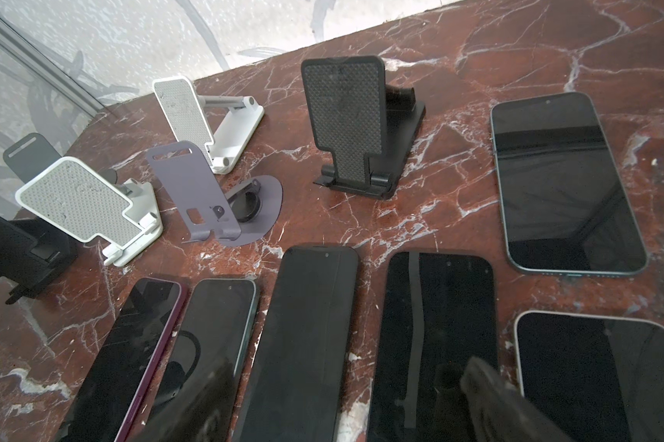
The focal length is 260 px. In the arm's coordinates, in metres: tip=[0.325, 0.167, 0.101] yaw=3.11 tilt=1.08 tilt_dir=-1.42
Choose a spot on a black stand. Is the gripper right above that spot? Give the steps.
Black stand: at (367, 115)
Going straight down, the gripper lands at: (388, 384)
Gap right in the image ~ 0.013 m (measured parallel to the ground, though from here the point appears left of the landing spot)
Gap up in the image ~ 0.155 m
Image right, in the arm's axes = (cos(yaw), sin(yaw)) = (cos(3.11), sin(3.11)) = (-1.000, 0.032)
Image up, in the arm's axes = (-sin(yaw), cos(yaw)) = (-0.032, -1.000)
Move = gap right * image right + gap up * image up = 0.013 * (-1.000, 0.032) + 0.155 * (-0.032, -1.000) = (-0.018, -0.155) m
New position = tip + move = (0.325, 0.167) + (-0.018, -0.155) = (0.307, 0.012) m
Distance to move = sqrt((-0.018)**2 + (-0.155)**2) = 0.156 m
Lined up (within 0.02 m)? 0.156 >= 0.02, so no
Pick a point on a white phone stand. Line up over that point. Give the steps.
White phone stand: at (181, 104)
Going straight down, the gripper lands at: (388, 384)
Gap right in the image ~ -0.187 m
Gap up in the image ~ 0.248 m
Image right, in the arm's axes = (cos(yaw), sin(yaw)) = (cos(3.11), sin(3.11)) = (-1.000, 0.032)
Image up, in the arm's axes = (-sin(yaw), cos(yaw)) = (-0.032, -1.000)
Move = gap right * image right + gap up * image up = -0.187 * (-1.000, 0.032) + 0.248 * (-0.032, -1.000) = (0.179, -0.254) m
New position = tip + move = (0.325, 0.167) + (0.179, -0.254) = (0.504, -0.087) m
Distance to move = sqrt(0.179**2 + (-0.254)**2) = 0.311 m
Already lined up (within 0.02 m)? 0.311 >= 0.02, so no
